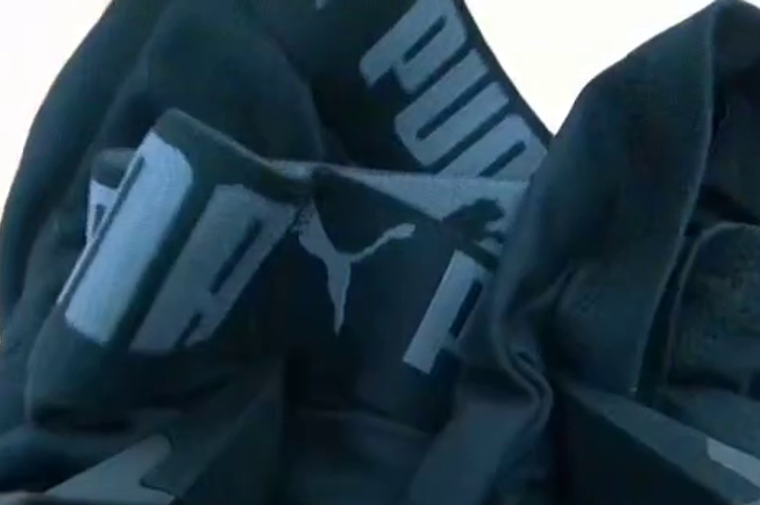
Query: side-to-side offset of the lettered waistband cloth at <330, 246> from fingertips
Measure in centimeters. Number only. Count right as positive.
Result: -1.7
